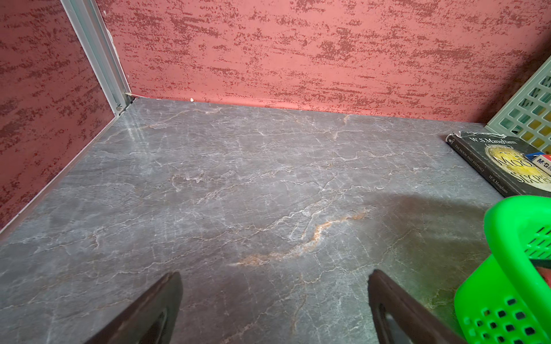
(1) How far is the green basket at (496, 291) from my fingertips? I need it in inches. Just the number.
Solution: 6.7
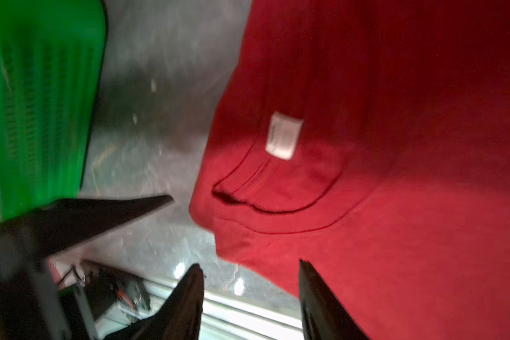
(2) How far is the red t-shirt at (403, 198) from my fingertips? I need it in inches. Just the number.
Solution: 3.9
